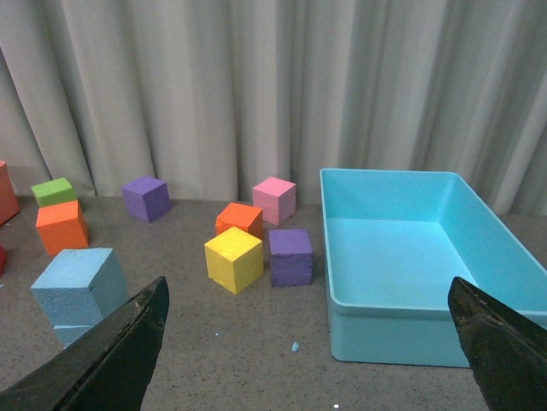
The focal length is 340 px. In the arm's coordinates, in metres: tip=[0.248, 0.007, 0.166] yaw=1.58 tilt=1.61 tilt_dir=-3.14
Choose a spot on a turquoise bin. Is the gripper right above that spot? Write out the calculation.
Turquoise bin: pixel (409, 295)
Going straight down, the gripper lands: below the image
Offset right in the image ≈ 0.173 m
Offset up in the image ≈ 0.283 m
Image right, in the arm's axes = (cos(yaw), sin(yaw)) = (cos(1.58), sin(1.58)) = (-0.009, 1.000)
Image up, in the arm's axes = (-sin(yaw), cos(yaw)) = (-1.000, -0.009)
Move = offset right × image right + offset up × image up = 0.173 × (-0.009, 1.000) + 0.283 × (-1.000, -0.009) = (-0.285, 0.170) m
Target = tip + move = (0.248, 0.007) + (-0.285, 0.170) = (-0.037, 0.177) m
Distance to move = √((-0.285)² + 0.170²) = 0.332 m
Lined up (within 0.02 m)? 0.332 ≥ 0.02, so no
